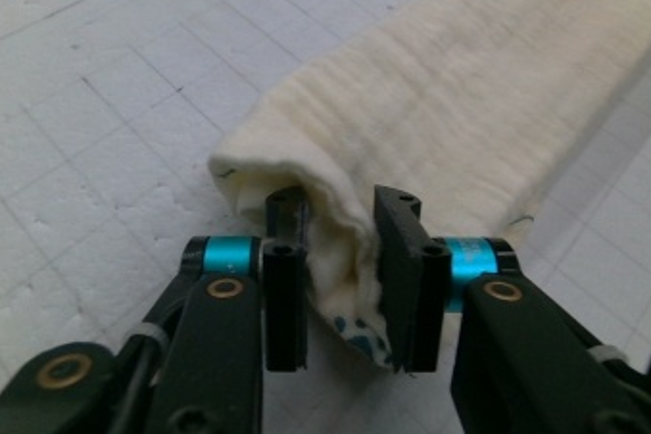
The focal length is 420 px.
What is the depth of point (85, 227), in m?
0.109
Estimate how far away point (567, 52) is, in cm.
15.9
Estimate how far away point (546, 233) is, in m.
0.122
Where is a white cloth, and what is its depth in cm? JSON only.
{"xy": [448, 108], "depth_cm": 12.8}
